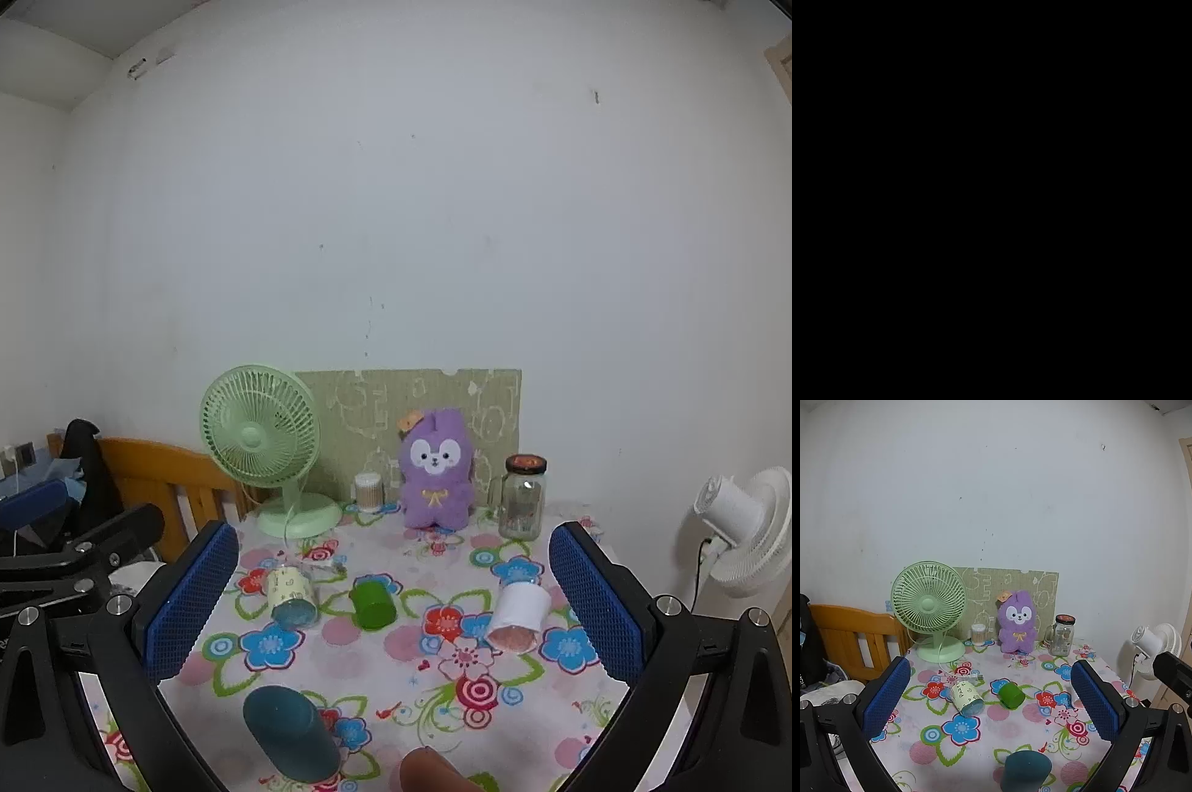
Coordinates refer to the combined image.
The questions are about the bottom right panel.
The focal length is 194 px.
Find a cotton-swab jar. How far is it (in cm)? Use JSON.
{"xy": [979, 635], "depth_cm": 71.4}
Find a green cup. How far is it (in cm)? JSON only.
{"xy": [1011, 695], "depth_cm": 41.0}
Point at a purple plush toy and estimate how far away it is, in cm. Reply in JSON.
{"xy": [1018, 622], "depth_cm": 66.1}
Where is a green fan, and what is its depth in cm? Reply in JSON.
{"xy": [931, 613], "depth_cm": 50.8}
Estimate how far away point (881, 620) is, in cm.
68.4
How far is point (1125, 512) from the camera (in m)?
0.653
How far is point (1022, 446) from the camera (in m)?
0.572
